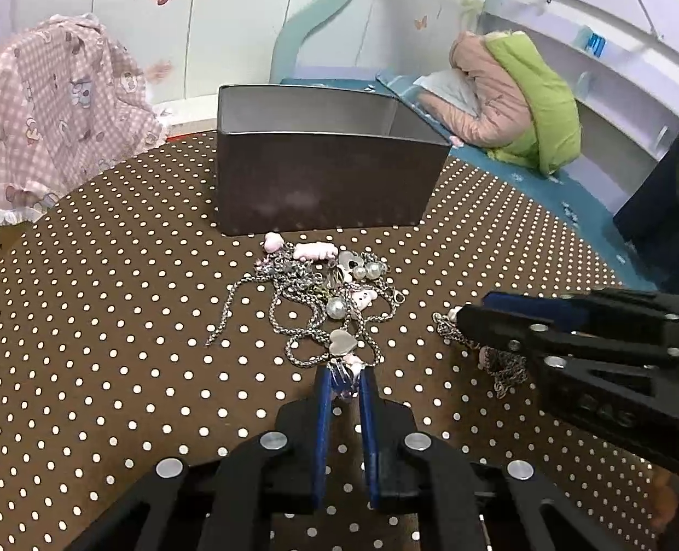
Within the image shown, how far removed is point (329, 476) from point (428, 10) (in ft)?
6.269

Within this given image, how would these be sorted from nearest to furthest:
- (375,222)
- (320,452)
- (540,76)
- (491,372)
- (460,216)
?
(320,452)
(491,372)
(375,222)
(460,216)
(540,76)

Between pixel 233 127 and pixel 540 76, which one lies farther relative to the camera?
pixel 540 76

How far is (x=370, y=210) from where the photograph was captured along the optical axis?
21.7 cm

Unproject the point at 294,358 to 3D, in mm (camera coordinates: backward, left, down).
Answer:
(-149, 21, 38)

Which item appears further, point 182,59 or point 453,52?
point 453,52

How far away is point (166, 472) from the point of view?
6.0 cm

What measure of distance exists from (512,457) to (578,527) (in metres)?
0.106

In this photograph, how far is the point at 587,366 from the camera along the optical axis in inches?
3.34

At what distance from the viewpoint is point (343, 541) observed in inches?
3.85

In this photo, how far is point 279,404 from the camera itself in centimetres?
13.4

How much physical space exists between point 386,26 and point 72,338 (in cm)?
173.6

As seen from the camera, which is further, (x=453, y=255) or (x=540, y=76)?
(x=540, y=76)

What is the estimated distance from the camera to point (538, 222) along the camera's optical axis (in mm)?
297

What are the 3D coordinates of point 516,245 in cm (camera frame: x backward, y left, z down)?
(-25.6, -14.9, -2.7)

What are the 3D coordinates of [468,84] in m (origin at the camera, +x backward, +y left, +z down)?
(-1.166, -0.531, -0.805)

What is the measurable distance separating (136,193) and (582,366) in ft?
0.912

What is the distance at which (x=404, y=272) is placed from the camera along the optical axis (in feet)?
0.672

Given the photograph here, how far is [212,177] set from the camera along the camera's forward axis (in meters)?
0.237

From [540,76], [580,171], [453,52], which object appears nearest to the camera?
[540,76]

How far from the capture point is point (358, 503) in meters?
0.110

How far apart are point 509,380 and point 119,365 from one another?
7.83 inches
